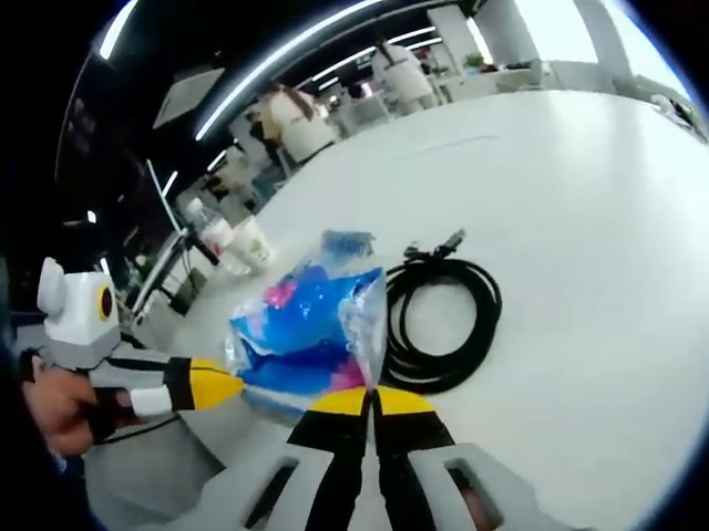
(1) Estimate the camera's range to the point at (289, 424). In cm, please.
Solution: 15.8 cm
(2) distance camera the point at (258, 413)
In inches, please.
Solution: 7.0 in
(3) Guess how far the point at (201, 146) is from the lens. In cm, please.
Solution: 339.6 cm
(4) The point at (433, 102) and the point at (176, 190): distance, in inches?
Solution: 197.9 in
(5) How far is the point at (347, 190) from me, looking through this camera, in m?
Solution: 0.445 m
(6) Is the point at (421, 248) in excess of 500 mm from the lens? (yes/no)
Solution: No
